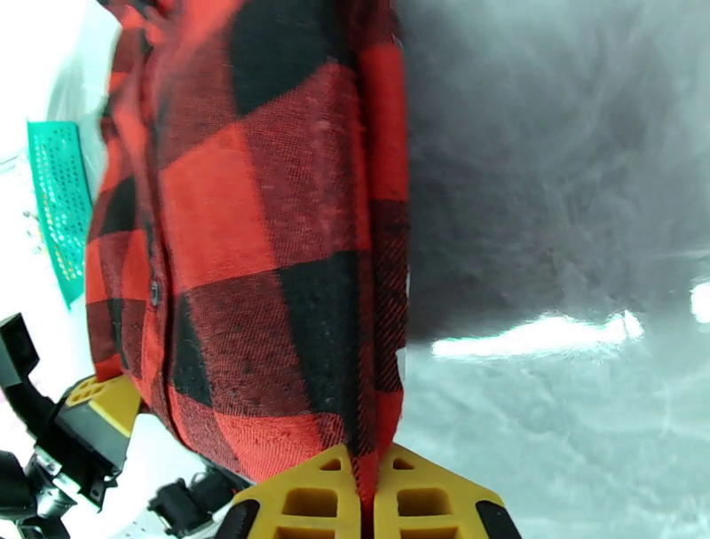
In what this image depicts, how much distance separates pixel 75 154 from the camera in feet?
1.466

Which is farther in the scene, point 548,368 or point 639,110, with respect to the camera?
point 548,368

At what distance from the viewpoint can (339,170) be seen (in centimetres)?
9.9

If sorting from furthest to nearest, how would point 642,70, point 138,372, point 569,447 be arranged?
point 138,372, point 569,447, point 642,70

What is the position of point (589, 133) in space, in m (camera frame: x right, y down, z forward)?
(0.058, -0.036, 0.079)

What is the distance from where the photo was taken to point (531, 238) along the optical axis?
0.331 feet

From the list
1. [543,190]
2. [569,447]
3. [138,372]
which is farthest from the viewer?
[138,372]

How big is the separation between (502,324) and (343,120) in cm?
8.1

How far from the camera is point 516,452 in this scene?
0.431 ft

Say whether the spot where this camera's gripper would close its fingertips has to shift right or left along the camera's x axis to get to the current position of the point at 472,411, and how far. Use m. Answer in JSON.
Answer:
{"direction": "right", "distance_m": 0.041}

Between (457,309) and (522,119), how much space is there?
67 millimetres

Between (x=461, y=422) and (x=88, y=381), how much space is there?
0.807 feet

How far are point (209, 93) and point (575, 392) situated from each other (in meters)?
0.171

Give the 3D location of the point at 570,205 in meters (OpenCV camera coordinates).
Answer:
(0.056, -0.018, 0.090)

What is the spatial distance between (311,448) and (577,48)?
5.69 inches

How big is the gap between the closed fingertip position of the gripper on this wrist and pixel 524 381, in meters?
0.061

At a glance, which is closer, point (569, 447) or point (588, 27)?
point (588, 27)

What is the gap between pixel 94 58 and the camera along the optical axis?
305 mm

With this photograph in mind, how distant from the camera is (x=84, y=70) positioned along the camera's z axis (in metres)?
0.349

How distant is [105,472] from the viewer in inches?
7.16

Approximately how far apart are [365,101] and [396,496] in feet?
0.328

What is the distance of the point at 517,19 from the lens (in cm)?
7.6

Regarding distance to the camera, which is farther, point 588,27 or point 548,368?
point 548,368

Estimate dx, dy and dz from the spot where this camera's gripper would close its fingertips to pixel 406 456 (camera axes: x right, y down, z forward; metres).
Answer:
(0.007, -0.006, -0.012)

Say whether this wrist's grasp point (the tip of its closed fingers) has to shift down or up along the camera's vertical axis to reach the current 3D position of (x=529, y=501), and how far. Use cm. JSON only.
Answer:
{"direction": "down", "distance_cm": 5.9}

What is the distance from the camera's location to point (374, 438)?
0.078m

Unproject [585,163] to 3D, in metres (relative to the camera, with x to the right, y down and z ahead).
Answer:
(0.058, -0.029, 0.083)
